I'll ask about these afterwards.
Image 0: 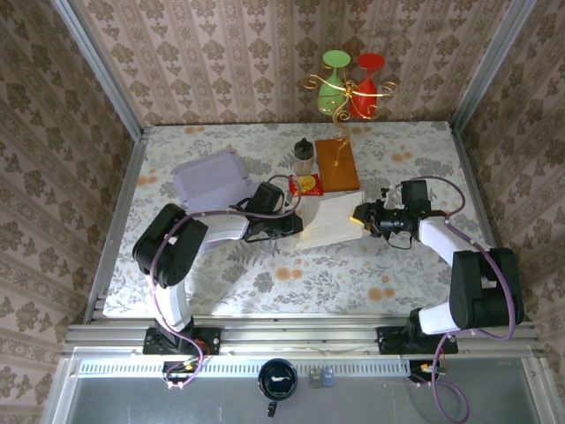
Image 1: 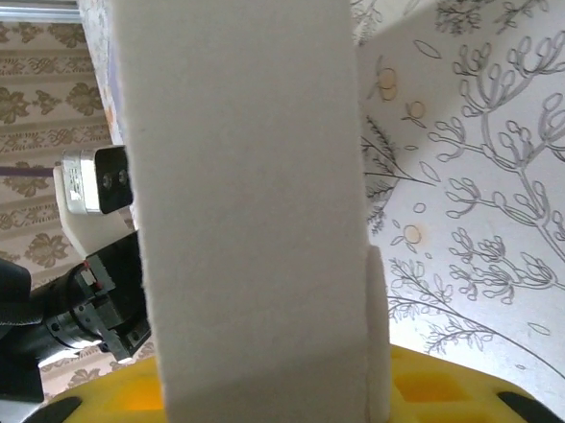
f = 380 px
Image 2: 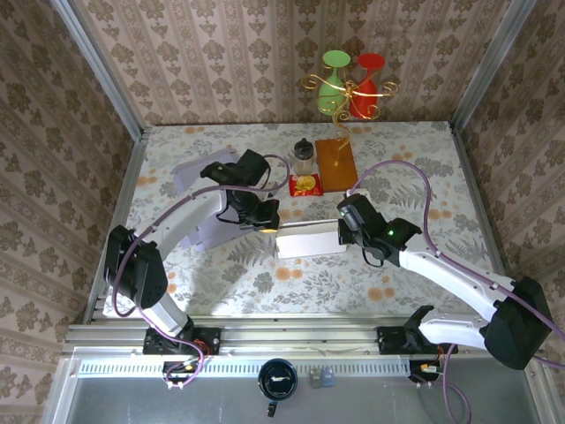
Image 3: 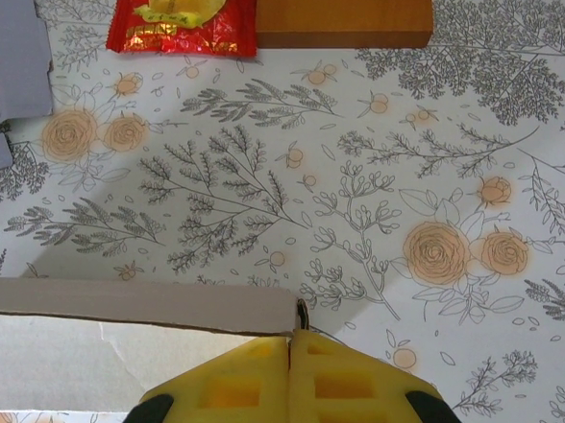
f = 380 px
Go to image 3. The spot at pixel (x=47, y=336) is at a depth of 9.8 centimeters.
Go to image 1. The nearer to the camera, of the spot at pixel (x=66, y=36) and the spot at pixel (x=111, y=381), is the spot at pixel (x=111, y=381).
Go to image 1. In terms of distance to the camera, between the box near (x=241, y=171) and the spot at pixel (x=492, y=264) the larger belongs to the spot at pixel (x=492, y=264).
